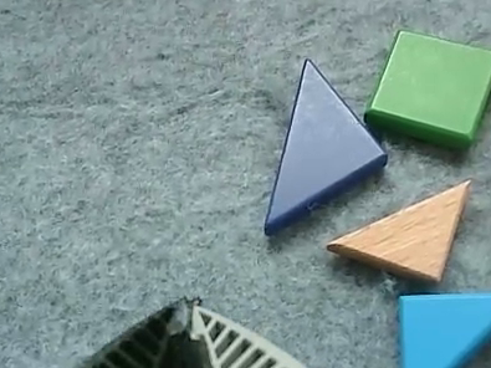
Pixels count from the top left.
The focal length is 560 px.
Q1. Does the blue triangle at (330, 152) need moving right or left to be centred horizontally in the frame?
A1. left

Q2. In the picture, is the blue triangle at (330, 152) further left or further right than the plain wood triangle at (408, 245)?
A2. left

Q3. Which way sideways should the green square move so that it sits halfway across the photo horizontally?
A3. left

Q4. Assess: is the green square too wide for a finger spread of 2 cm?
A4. yes

